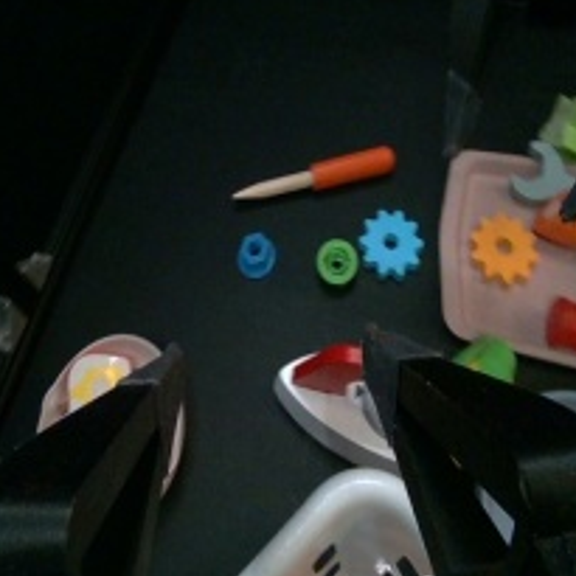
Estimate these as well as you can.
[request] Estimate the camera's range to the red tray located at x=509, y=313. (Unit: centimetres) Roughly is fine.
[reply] About 37 centimetres.
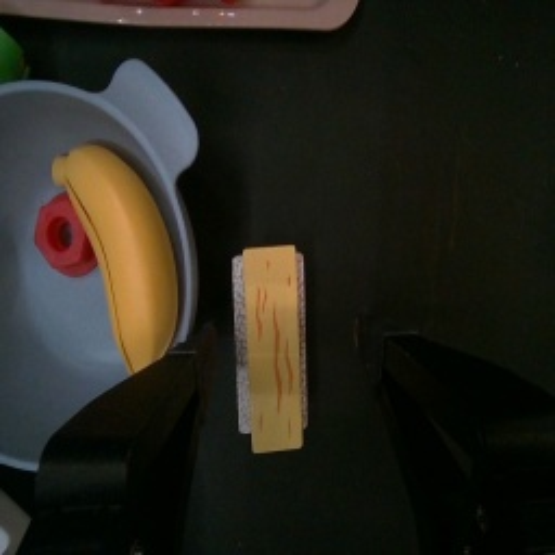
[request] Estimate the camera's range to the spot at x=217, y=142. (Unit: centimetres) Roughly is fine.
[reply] About 21 centimetres.
